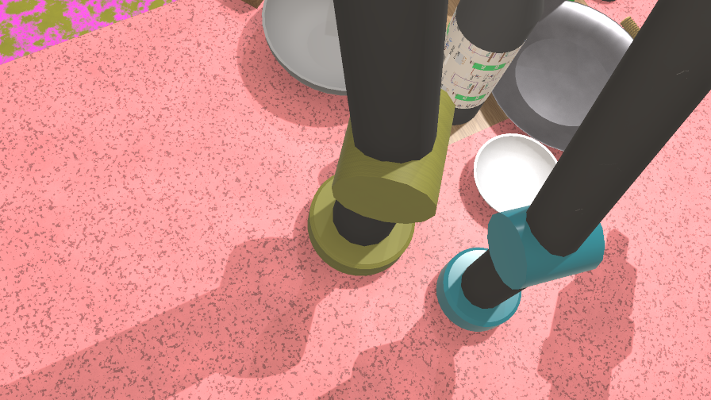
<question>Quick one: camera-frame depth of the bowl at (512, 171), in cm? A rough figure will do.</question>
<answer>76 cm</answer>
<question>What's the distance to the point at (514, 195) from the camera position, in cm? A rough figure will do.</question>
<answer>75 cm</answer>
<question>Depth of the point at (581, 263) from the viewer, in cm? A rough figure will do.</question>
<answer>51 cm</answer>
